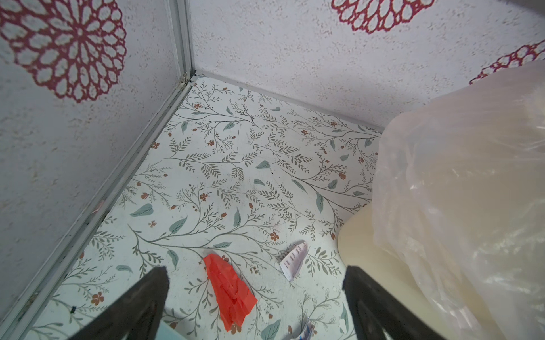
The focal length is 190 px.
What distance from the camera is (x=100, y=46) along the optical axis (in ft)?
0.961

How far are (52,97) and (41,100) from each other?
0.042 ft

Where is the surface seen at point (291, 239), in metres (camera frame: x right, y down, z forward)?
(0.060, 0.112, 0.325)

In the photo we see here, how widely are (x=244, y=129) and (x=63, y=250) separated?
0.370m

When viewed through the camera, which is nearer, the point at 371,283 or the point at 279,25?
the point at 371,283

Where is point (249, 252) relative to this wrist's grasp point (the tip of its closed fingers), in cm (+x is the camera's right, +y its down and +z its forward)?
(-1.0, 7.4, 21.0)

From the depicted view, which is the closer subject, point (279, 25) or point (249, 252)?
point (249, 252)

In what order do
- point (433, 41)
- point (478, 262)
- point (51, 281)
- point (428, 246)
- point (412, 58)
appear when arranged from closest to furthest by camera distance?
1. point (478, 262)
2. point (428, 246)
3. point (51, 281)
4. point (433, 41)
5. point (412, 58)

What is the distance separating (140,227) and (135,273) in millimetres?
61

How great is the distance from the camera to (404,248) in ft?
0.546

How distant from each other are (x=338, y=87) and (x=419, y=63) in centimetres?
16.5

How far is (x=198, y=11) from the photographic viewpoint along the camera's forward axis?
1.443 ft

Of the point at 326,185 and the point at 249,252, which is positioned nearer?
the point at 249,252

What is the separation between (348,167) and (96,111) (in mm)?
491

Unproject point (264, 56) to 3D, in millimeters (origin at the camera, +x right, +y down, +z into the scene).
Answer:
(21, -266, 480)

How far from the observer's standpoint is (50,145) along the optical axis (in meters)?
0.261

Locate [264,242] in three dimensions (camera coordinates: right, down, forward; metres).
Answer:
(0.014, 0.114, 0.316)

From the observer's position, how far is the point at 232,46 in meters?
0.481

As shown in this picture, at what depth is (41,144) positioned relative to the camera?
0.823ft

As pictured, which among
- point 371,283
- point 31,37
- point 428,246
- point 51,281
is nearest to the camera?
point 371,283

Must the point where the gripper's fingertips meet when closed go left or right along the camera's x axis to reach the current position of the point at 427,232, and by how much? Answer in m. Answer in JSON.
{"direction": "right", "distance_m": 0.133}

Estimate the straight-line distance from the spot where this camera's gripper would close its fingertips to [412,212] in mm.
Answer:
145

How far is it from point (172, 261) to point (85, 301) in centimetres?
10.6

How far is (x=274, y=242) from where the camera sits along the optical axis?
31.8 centimetres

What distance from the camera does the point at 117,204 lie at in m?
0.309

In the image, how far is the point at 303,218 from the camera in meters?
0.349

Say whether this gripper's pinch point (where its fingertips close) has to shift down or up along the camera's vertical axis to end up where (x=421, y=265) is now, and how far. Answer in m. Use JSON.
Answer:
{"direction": "down", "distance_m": 0.025}
